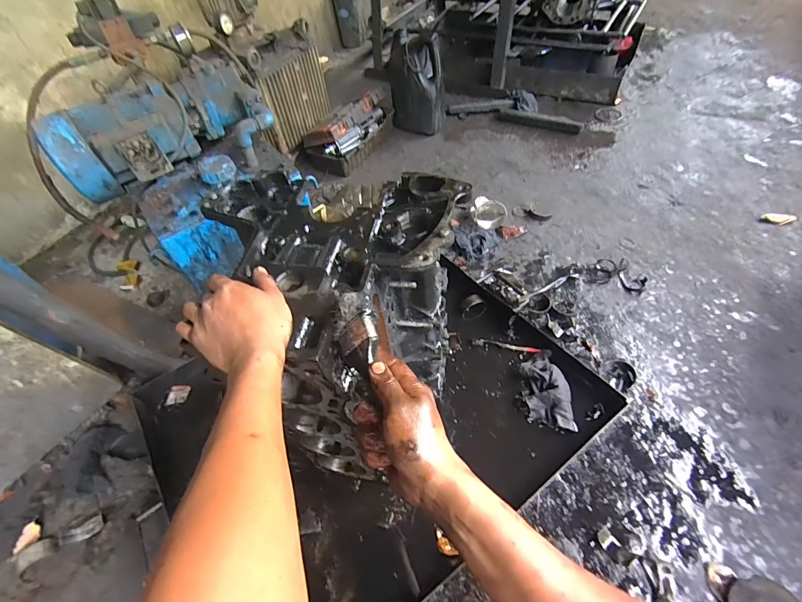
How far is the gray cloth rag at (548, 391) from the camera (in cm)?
81.8
